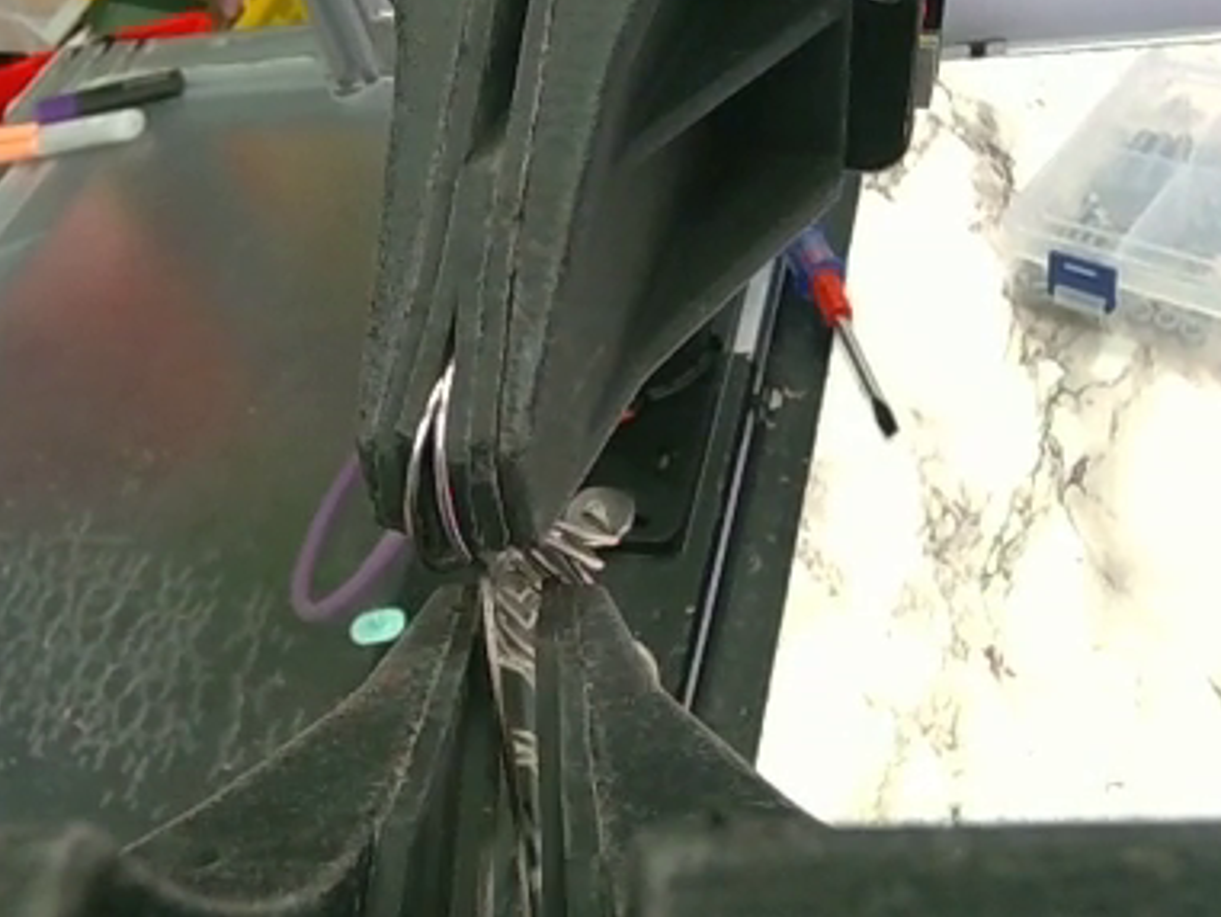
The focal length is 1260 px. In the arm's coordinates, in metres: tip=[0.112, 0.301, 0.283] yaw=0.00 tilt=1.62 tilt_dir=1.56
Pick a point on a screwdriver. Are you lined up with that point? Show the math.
Screwdriver: at (815, 267)
Where the gripper would land if lowered straight down: (530, 609)
Error right in the picture ≈ 0.054 m
Error up in the picture ≈ 0.356 m
Picture right, in the arm's axes = (cos(yaw), sin(yaw)) = (cos(0.00), sin(0.00)) = (1.000, 0.000)
Picture up, in the arm's axes = (-sin(yaw), cos(yaw)) = (0.000, 1.000)
Move = error right × picture right + error up × picture up = 0.054 × (1.000, 0.000) + 0.356 × (0.000, 1.000) = (0.054, 0.356) m
Target = tip + move = (0.112, 0.301) + (0.054, 0.356) = (0.166, 0.657) m
Length of the move = √(0.054² + 0.356²) = 0.360 m
Lined up (within 0.02 m)? 0.360 ≥ 0.02, so no
